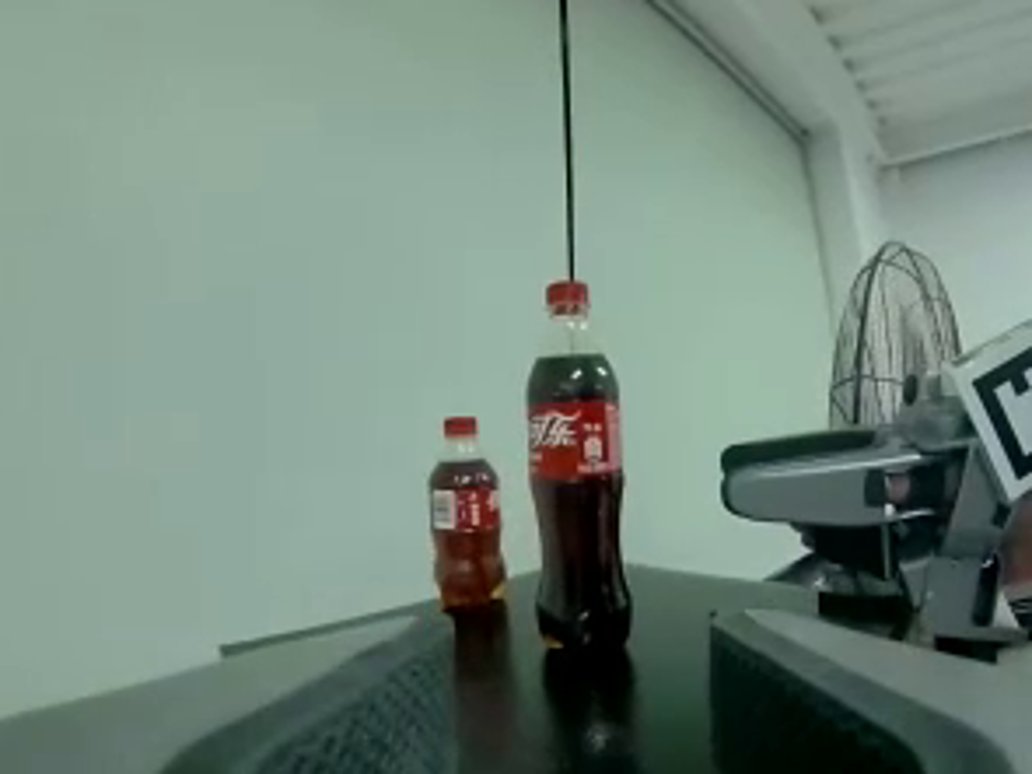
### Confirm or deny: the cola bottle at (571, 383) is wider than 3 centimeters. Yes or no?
Yes

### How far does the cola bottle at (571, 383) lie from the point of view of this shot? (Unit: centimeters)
It's 32.0 centimeters away.

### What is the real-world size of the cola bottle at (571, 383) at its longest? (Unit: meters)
Looks like 0.234 meters.

